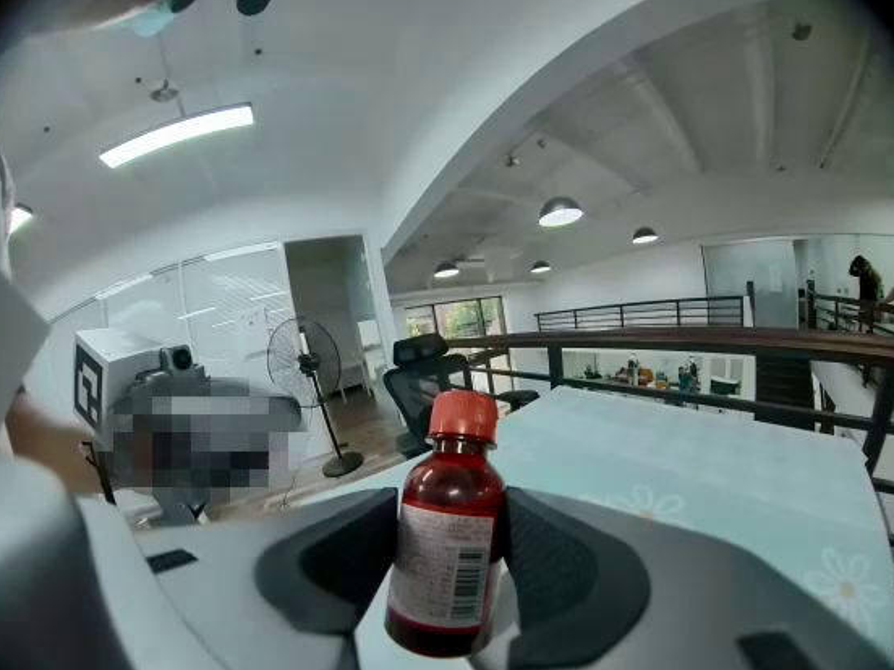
> How far should the jaws open to grab the red cap?
~0.019 metres
> What's the distance to the red cap from the camera position?
~0.102 metres
